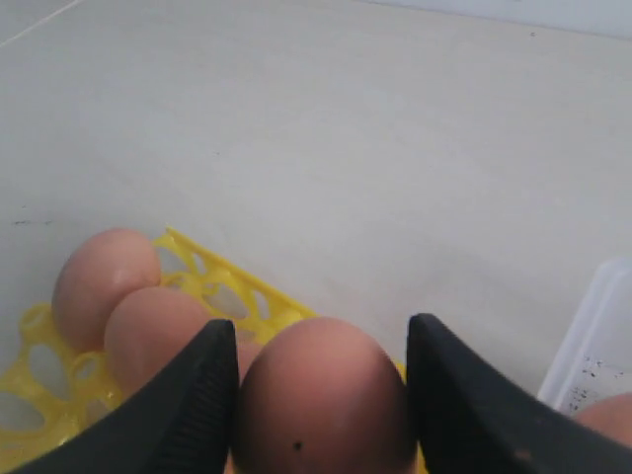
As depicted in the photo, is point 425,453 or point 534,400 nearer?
point 534,400

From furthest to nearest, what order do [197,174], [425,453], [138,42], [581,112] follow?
[138,42], [197,174], [581,112], [425,453]

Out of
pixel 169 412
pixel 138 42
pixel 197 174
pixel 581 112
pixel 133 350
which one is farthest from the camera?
pixel 138 42

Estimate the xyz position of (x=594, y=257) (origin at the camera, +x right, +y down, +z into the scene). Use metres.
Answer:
(0.136, 0.019, 0.238)

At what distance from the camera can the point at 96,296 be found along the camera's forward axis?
20.7cm

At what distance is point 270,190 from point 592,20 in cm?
25.7

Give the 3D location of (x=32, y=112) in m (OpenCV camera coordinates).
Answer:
(-0.273, -0.102, 0.475)

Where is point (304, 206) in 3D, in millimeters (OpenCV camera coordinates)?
(-6, -7, 306)

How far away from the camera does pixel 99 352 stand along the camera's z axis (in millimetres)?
210

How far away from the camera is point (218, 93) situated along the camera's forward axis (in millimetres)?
422

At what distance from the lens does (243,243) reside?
0.30 m

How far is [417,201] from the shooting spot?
287 millimetres

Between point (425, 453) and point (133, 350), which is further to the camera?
point (133, 350)

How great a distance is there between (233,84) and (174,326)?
0.954ft

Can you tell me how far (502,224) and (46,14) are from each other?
26.12 inches

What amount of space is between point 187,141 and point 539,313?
278 millimetres

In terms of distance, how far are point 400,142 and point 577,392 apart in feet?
0.60

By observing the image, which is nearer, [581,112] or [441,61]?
[581,112]

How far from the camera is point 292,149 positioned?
347mm

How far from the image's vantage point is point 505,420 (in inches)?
2.87

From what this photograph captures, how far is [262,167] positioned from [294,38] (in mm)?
178

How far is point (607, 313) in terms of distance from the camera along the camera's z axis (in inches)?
7.01

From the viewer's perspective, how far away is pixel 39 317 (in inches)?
9.14
